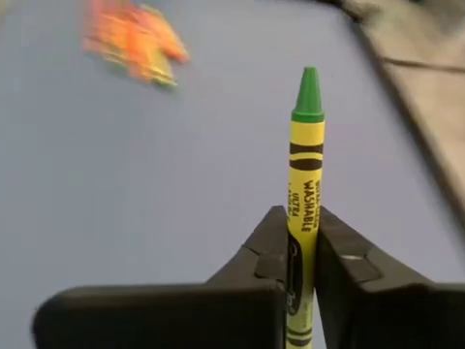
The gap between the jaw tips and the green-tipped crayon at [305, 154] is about 0.04 meters.
